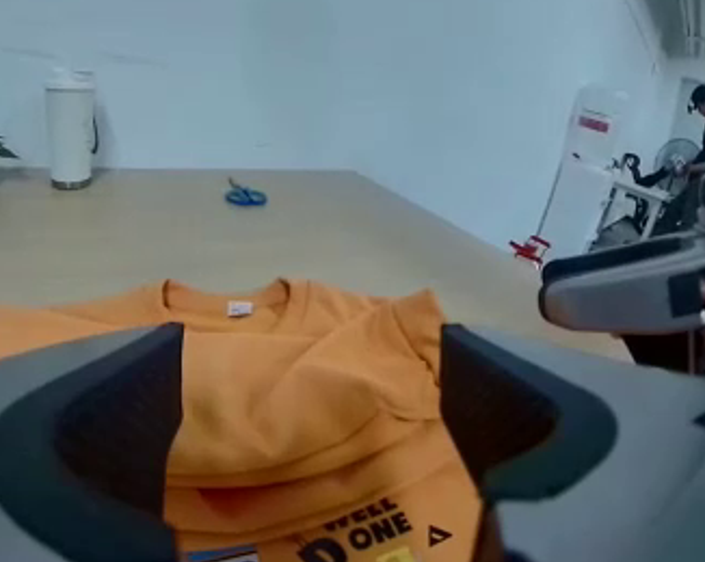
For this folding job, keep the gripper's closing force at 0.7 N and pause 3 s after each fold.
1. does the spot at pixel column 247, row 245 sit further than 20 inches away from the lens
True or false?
False.
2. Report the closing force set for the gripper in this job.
The gripper's closing force is set to 0.7 N.
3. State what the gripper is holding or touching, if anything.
The jaws are open with an orange shirt visible between them, and nothing is clearly being gripped.
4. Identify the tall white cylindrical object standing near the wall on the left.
It looks like a white tumbler or insulated bottle with a lid.
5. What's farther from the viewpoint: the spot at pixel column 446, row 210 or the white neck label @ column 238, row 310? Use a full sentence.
Looking at the spot at pixel column 446, row 210 and the white neck label @ column 238, row 310, the one further back is the spot at pixel column 446, row 210.
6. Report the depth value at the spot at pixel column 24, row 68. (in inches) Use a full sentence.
The depth of the spot at pixel column 24, row 68 is 12.2 inches.
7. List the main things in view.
In view are an orange shirt with a printed design, a white tumbler, a blue object with loops, a tabletop, gripper jaws, a white wall, and a person and a fan in the background.
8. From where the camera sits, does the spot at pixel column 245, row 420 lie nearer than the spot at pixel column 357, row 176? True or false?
True.
